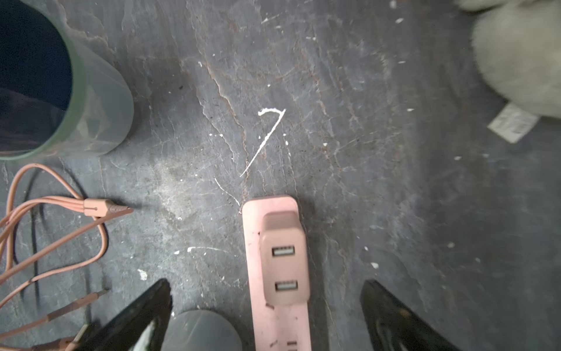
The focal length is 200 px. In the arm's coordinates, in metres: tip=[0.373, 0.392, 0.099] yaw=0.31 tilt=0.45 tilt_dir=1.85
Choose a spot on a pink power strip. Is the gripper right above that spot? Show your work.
Pink power strip: pixel (279, 328)
Going straight down, the gripper lands at: (270, 235)
Gap right in the image ≈ 0.006 m
Gap up in the image ≈ -0.060 m
Image right, in the arm's axes = (cos(yaw), sin(yaw)) = (cos(0.31), sin(0.31)) = (0.952, 0.305)
Image up, in the arm's axes = (-sin(yaw), cos(yaw)) = (-0.305, 0.952)
Move = gap right × image right + gap up × image up = 0.006 × (0.952, 0.305) + (-0.060) × (-0.305, 0.952) = (0.024, -0.055) m
Target = tip + move = (0.373, 0.392) + (0.024, -0.055) = (0.397, 0.337) m
Length of the move = √(0.024² + (-0.055)²) = 0.060 m
Lined up (within 0.02 m)? 0.060 ≥ 0.02, so no
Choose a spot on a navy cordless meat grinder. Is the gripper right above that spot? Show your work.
Navy cordless meat grinder: pixel (36, 75)
Going straight down, the gripper lands at: (270, 235)
Gap right in the image ≈ -0.127 m
Gap up in the image ≈ 0.099 m
Image right, in the arm's axes = (cos(yaw), sin(yaw)) = (cos(0.31), sin(0.31)) = (0.952, 0.305)
Image up, in the arm's axes = (-sin(yaw), cos(yaw)) = (-0.305, 0.952)
Move = gap right × image right + gap up × image up = -0.127 × (0.952, 0.305) + 0.099 × (-0.305, 0.952) = (-0.151, 0.056) m
Target = tip + move = (0.373, 0.392) + (-0.151, 0.056) = (0.222, 0.448) m
Length of the move = √((-0.151)² + 0.056²) = 0.161 m
Lined up (within 0.02 m)? 0.161 ≥ 0.02, so no
